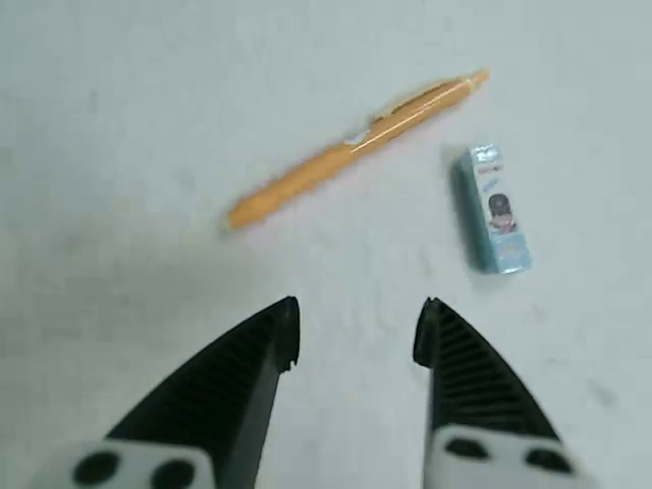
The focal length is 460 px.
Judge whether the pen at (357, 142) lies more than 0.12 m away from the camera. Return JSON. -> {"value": true}
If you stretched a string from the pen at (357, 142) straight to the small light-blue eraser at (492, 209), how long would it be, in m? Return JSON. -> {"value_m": 0.072}
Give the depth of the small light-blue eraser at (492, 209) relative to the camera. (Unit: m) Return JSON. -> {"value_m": 0.216}
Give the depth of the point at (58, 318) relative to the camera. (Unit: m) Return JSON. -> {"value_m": 0.220}
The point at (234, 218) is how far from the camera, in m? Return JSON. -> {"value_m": 0.215}
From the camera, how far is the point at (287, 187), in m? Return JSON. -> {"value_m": 0.223}
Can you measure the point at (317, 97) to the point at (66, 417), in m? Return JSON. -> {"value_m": 0.196}
